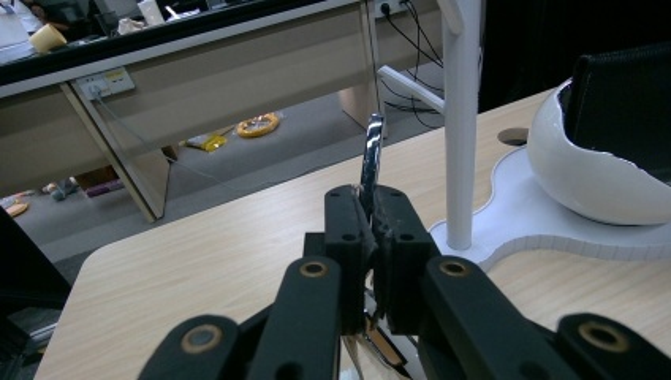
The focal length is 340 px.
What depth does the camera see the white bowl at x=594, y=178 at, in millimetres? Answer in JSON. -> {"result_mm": 242}
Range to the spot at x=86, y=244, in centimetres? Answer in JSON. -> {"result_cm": 162.8}
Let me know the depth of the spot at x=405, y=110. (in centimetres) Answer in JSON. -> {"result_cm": 211.4}
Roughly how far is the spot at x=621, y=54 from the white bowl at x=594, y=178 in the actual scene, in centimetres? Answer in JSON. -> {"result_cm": 8.6}
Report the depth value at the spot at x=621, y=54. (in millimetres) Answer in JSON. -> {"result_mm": 236}
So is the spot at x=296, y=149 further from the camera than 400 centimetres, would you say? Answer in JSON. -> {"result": false}
